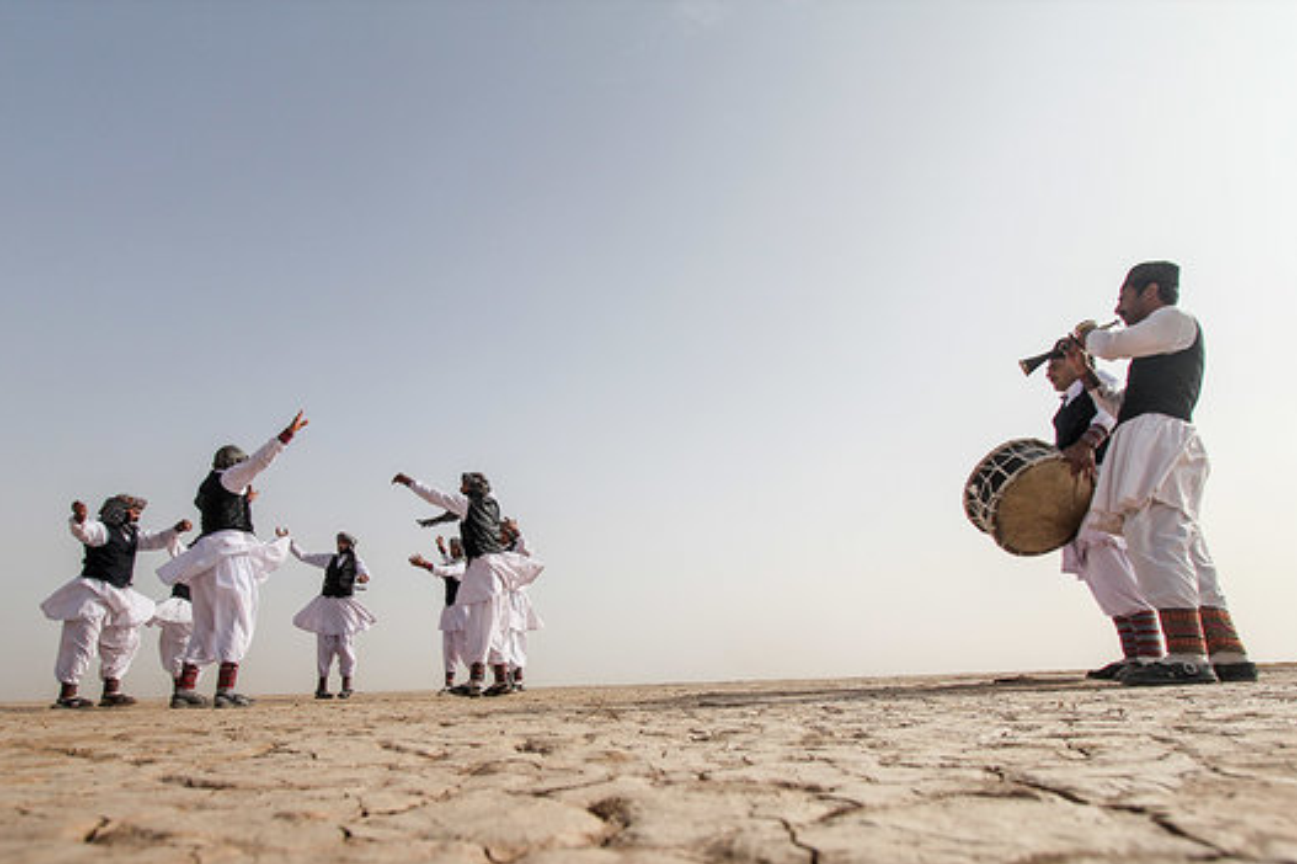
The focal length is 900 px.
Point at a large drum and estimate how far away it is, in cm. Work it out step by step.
Position in the image: (1027, 498)
Opposite edges: (968, 483), (1086, 510)
Apparent size = √((1086 − 968)² + (510 − 483)²) = 121 px
True size ≈ 58.8 cm
Depth = focal length × true size ÷ apparent size = 900 × 58.8 ÷ 121 = 437.4 cm
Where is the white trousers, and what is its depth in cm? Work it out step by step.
Position in the image: (222, 611)
Opposite edges: (212, 660), (235, 557)
Apparent size = √((235 − 212)² + (660 − 557)²) = 106 px
True size ≈ 55.7 cm
Depth = focal length × true size ÷ apparent size = 900 × 55.7 ÷ 106 = 472.9 cm
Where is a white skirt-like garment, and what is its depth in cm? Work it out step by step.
Position in the image: (225, 550)
Opposite edges: (158, 567), (289, 547)
Apparent size = √((289 − 158)² + (567 − 547)²) = 133 px
True size ≈ 69.5 cm
Depth = focal length × true size ÷ apparent size = 900 × 69.5 ÷ 133 = 470.3 cm
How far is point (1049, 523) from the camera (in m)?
4.448
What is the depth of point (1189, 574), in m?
3.685
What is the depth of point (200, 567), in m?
4.731
